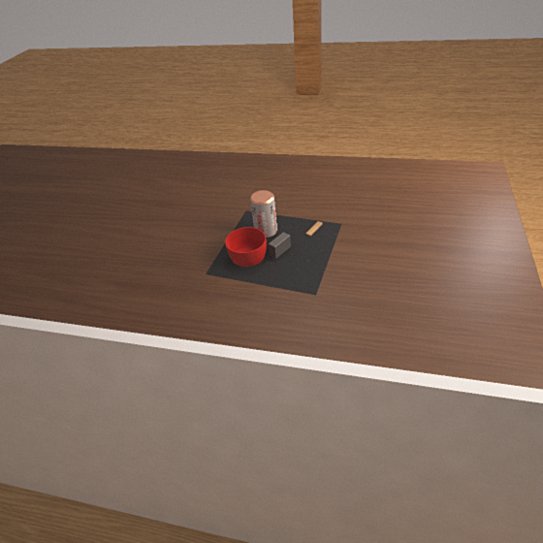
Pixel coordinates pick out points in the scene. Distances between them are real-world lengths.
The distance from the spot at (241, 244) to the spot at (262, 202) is 14.0 cm.
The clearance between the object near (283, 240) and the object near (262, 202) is 4.6 cm.
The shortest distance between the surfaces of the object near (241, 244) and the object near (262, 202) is 2.3 cm.
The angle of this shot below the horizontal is 43°.
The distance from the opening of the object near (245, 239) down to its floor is 5.2 cm.
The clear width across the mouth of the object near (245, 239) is 10.4 cm.
